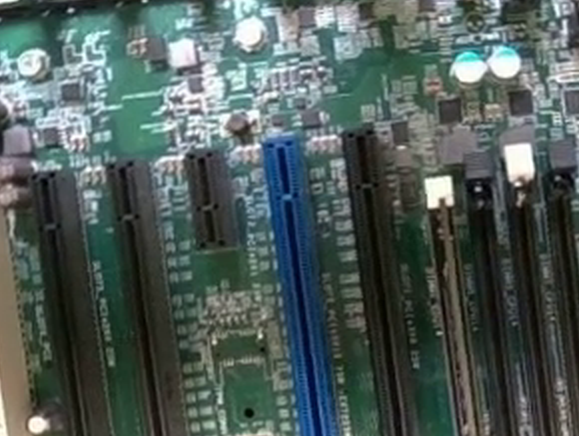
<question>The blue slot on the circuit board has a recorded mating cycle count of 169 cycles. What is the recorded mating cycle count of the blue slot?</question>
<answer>The recorded mating cycle count of the blue slot is 169 cycles.</answer>
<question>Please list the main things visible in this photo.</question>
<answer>Circuit board, expansion slots, memory slots, capacitors, small chips</answer>
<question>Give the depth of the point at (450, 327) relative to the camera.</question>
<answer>around 20.1 cm</answer>
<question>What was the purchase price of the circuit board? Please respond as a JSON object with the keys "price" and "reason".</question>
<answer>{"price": null, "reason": "The purchase price cannot be determined from the photo."}</answer>
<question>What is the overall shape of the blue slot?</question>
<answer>Long, narrow and straight</answer>
